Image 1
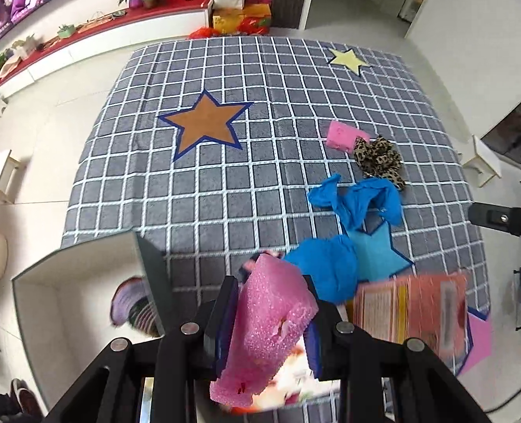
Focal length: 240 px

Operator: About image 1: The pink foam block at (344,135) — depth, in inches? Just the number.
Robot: 14.0
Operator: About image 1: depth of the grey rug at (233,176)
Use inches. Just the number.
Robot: 13.3
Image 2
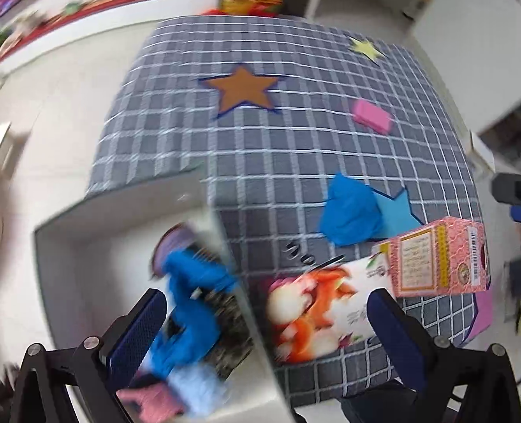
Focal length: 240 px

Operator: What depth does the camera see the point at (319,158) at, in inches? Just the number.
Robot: 13.7
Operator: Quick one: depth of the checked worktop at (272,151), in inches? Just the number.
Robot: 13.5
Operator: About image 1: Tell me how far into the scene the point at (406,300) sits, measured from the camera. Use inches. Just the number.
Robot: 6.0
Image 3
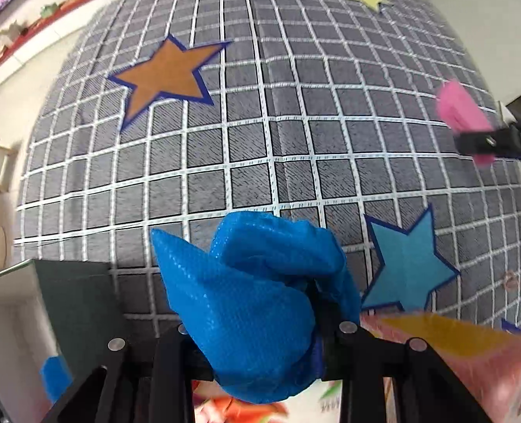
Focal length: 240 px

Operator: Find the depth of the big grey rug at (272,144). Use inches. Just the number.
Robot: 8.6
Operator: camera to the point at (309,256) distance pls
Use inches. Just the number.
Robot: 3.5
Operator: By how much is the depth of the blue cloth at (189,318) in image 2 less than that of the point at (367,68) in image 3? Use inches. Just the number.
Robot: 2.3
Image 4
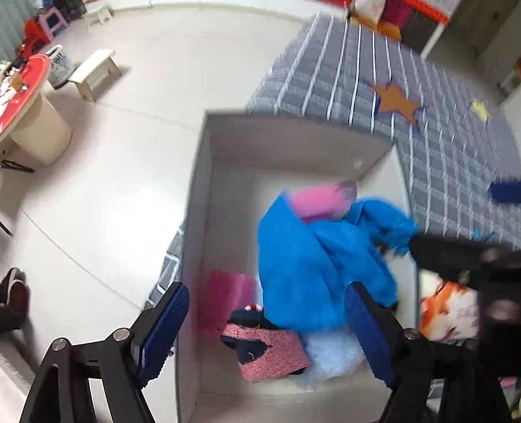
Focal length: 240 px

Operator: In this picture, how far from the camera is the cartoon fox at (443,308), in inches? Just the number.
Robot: 7.5
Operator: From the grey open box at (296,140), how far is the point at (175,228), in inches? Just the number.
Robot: 27.2
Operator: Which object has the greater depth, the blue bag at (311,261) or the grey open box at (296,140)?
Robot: grey open box
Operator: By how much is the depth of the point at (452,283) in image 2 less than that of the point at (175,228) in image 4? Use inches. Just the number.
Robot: 26.4
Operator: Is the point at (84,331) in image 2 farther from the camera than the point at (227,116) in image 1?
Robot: No.
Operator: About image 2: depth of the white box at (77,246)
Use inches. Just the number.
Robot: 9.8
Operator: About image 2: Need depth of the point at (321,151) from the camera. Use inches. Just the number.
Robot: 13.9
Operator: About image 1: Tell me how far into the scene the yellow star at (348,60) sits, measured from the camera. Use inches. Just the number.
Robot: 18.5
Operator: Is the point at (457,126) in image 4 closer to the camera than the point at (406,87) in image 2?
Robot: Yes.
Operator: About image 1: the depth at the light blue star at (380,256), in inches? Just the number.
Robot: 12.2
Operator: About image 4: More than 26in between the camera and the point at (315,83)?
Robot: No.
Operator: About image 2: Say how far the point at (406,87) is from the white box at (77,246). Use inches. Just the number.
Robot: 28.6
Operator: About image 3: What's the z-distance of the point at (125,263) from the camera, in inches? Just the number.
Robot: 7.8
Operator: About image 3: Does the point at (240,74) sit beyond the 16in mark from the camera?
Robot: No.
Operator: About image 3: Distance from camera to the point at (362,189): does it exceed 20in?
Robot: No.
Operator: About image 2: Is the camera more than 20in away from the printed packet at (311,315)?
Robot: No.
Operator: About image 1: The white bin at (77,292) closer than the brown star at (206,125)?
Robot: Yes.
